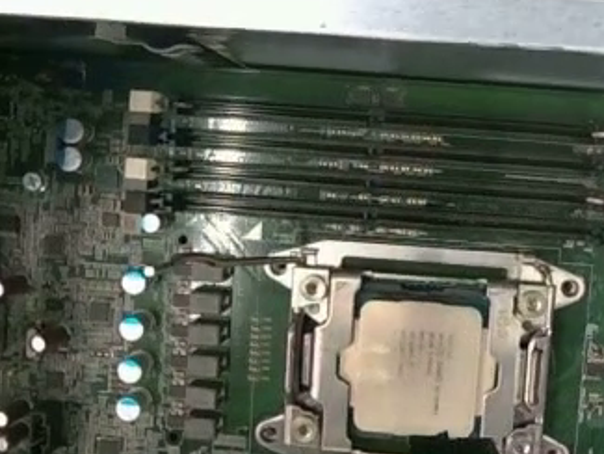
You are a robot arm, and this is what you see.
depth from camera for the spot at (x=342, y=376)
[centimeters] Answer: 24.1 centimeters, roughly.
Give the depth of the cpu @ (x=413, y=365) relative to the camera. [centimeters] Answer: Maybe 23.5 centimeters.
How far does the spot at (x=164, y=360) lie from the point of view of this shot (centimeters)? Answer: Maybe 25.7 centimeters.
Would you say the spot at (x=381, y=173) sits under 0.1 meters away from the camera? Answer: No.
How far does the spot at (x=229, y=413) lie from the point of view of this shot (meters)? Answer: 0.256 meters.
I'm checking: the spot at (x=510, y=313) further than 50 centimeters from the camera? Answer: No.
